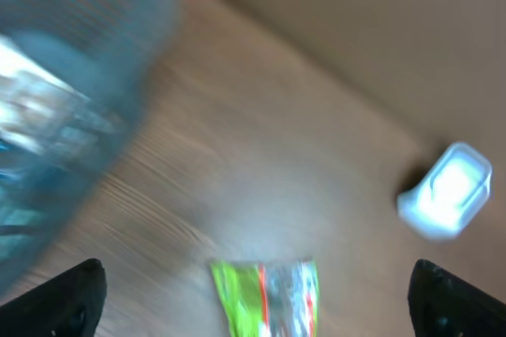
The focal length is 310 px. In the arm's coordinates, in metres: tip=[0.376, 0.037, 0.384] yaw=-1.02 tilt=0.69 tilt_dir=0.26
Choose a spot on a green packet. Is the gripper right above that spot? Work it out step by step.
Green packet: at (268, 293)
Spot straight below the gripper: (193, 241)
Error right in the picture ≈ 0.116 m
Error up in the picture ≈ -0.077 m
Picture right, in the arm's axes = (cos(yaw), sin(yaw)) = (cos(-1.02), sin(-1.02)) = (0.523, -0.852)
Picture up, in the arm's axes = (-sin(yaw), cos(yaw)) = (0.852, 0.523)
Move = error right · picture right + error up · picture up = 0.116 · (0.523, -0.852) + (-0.077) · (0.852, 0.523) = (-0.005, -0.139) m
New position = tip + move = (0.376, 0.037) + (-0.005, -0.139) = (0.371, -0.102) m
Distance to move = √((-0.005)² + (-0.139)²) = 0.139 m
Lined up (within 0.02 m)? 0.139 ≥ 0.02, so no
